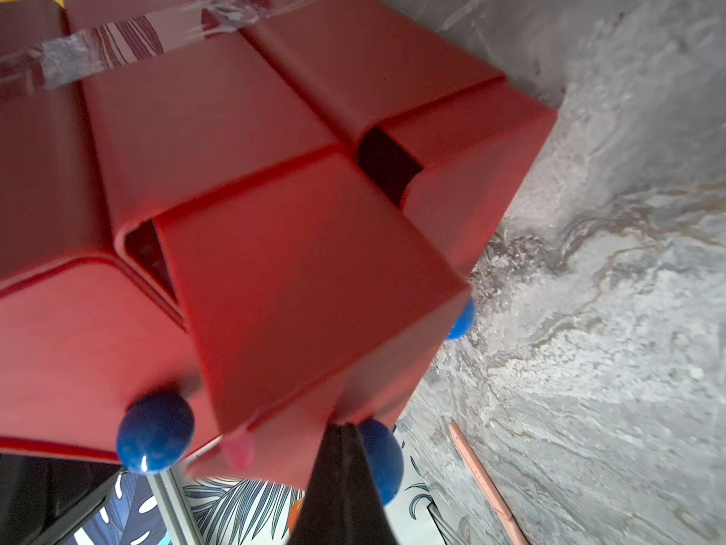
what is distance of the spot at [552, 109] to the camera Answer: It's about 11.1 centimeters away.
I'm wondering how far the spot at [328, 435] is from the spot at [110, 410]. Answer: 10.2 centimeters
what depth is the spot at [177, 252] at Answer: Roughly 7.5 centimeters from the viewpoint.
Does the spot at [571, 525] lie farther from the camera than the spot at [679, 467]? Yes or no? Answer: yes
